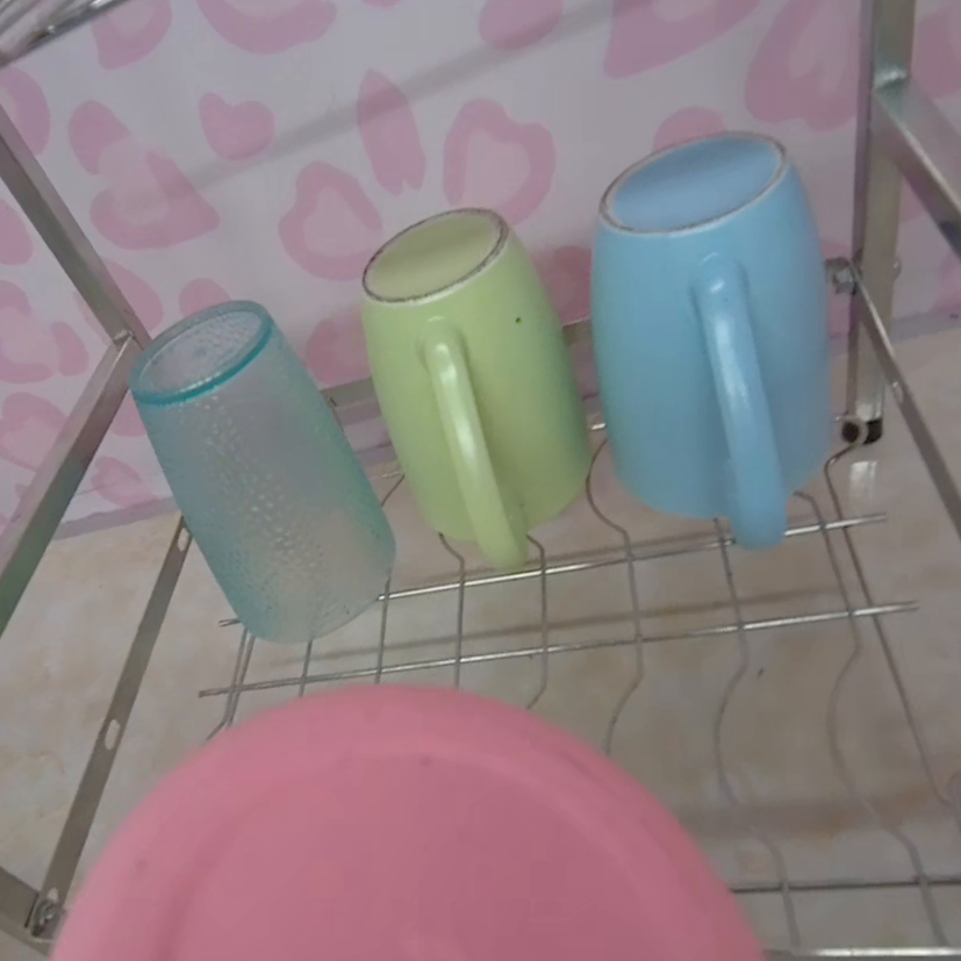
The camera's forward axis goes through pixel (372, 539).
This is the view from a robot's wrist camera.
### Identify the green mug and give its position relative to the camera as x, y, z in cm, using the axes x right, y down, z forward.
(3.7, -5.6, 28.1)

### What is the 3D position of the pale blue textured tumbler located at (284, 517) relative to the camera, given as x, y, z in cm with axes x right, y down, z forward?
(-3.5, -1.4, 29.7)

